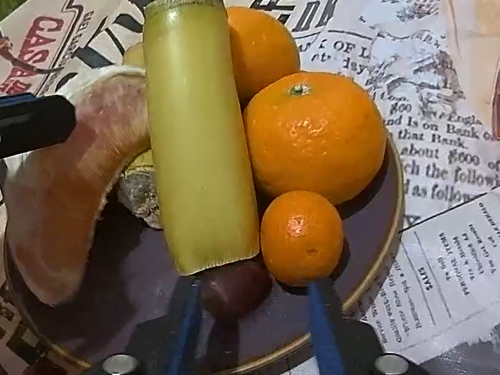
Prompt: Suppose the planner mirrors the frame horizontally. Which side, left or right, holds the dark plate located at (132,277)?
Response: Right.

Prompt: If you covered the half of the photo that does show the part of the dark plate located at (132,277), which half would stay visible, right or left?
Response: Right.

